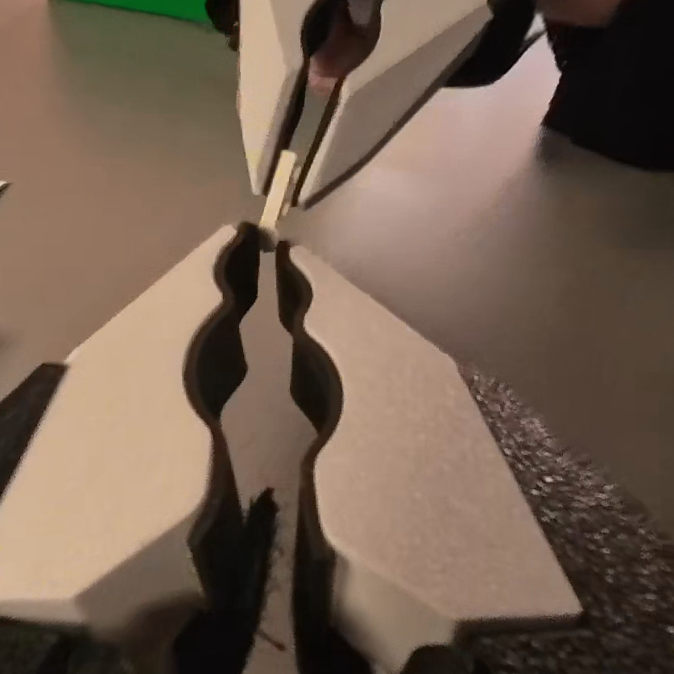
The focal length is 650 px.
(1) Which has more distance from the camera: the point at [262, 575] or the point at [10, 586]?
Solution: the point at [262, 575]
(2) Determine whether the point at [170, 315] is positioned farther from the camera than the point at [208, 582].
Solution: yep
(3) Checking: how far is the point at [162, 40] from my camera right now?
Solution: 42.6 cm
(4) What's the camera depth reading for the point at [486, 532]?
Solution: 7.5 cm
(5) Depth estimate for the point at [12, 497], please.
Solution: 7.2 cm
